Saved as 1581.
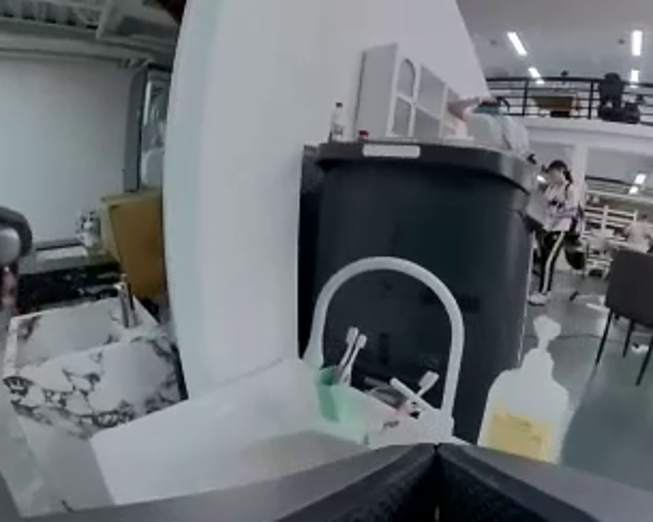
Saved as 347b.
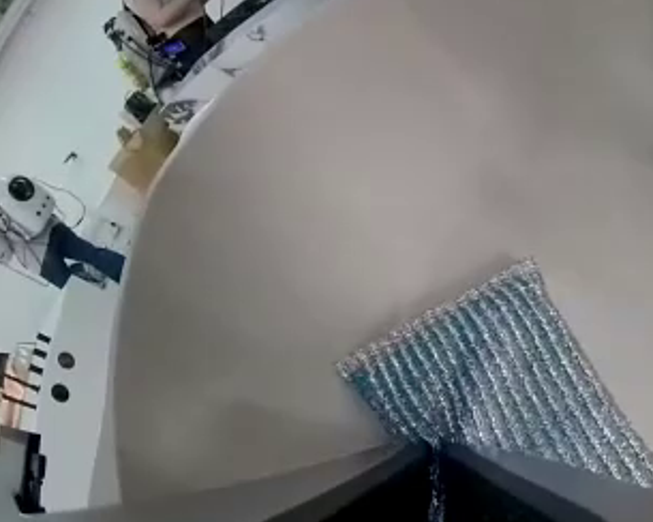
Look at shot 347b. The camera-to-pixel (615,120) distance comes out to 111 mm.
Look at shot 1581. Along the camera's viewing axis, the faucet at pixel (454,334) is 390 mm out.
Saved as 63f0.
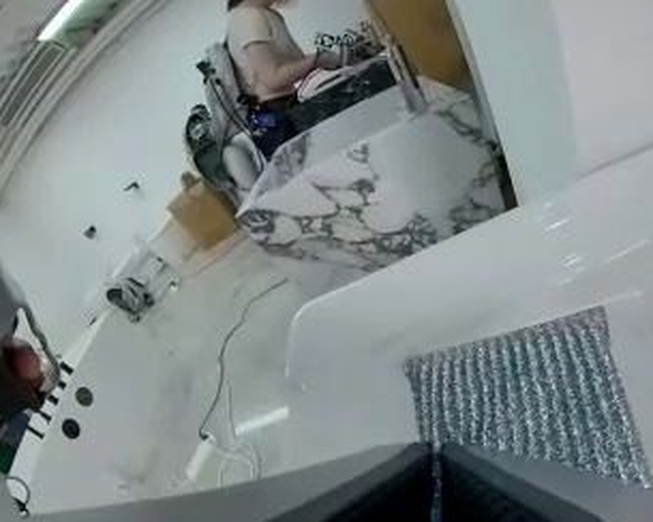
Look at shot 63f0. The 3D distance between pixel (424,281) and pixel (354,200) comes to 388 mm.
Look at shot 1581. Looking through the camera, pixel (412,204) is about 684 mm away.
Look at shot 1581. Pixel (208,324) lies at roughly 709 mm from the camera.
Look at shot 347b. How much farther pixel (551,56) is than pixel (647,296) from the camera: 23 mm.
